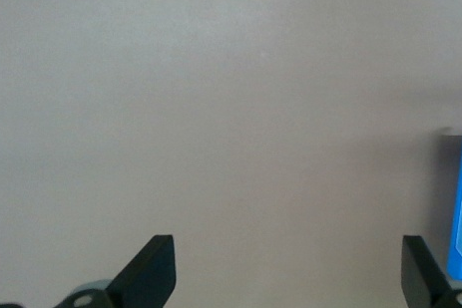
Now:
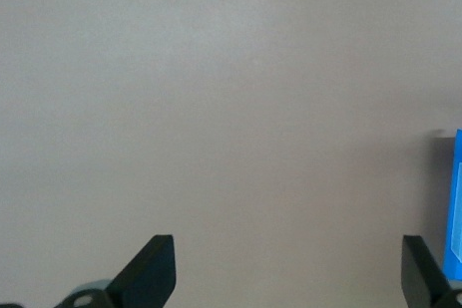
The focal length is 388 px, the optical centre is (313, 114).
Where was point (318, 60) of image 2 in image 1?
[326, 54]
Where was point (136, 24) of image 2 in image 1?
[140, 13]
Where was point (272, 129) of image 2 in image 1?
[278, 123]
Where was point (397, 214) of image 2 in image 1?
[402, 212]
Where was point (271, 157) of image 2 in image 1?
[276, 152]
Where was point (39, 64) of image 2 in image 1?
[40, 52]
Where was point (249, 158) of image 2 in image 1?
[254, 153]
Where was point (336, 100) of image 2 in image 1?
[343, 95]
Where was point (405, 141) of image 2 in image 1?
[412, 138]
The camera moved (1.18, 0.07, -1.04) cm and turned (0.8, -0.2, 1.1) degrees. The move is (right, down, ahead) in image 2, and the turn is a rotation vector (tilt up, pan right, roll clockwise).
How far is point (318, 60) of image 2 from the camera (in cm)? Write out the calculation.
Same point in image 1: (326, 54)
Lens distortion: small
With the camera's turn undone = (326, 54) rotated by (-0.8, 0.2, -1.1) degrees = (326, 59)
Disparity in x = 326 - 318 = 8 px, too small to triangulate
Depth ≈ 61.4 cm
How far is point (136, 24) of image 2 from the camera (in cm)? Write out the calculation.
Same point in image 1: (140, 13)
Lens distortion: small
With the camera's turn undone = (140, 13) rotated by (-0.8, 0.2, -1.1) degrees = (140, 22)
Disparity in x = 140 - 136 = 4 px, too small to triangulate
Depth ≈ 61.3 cm
